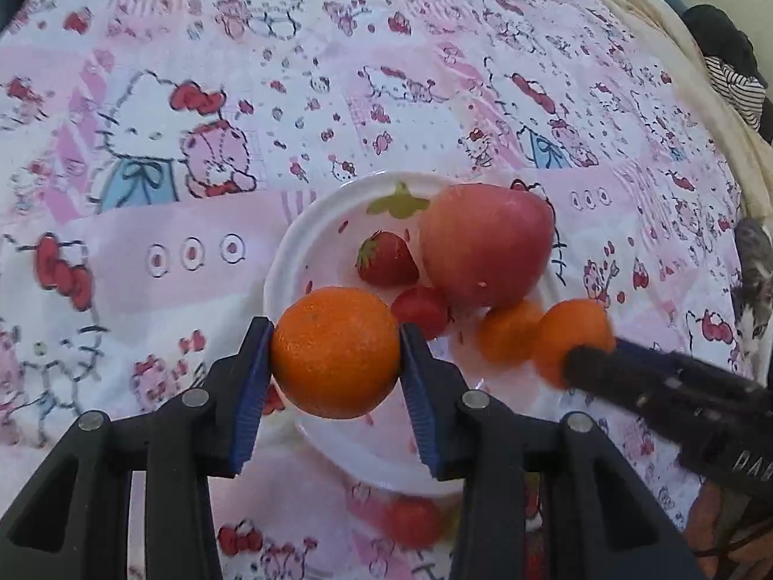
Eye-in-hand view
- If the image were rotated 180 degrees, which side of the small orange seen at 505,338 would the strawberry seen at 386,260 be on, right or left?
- Right
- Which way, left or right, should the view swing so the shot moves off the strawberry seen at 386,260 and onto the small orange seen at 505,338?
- Right
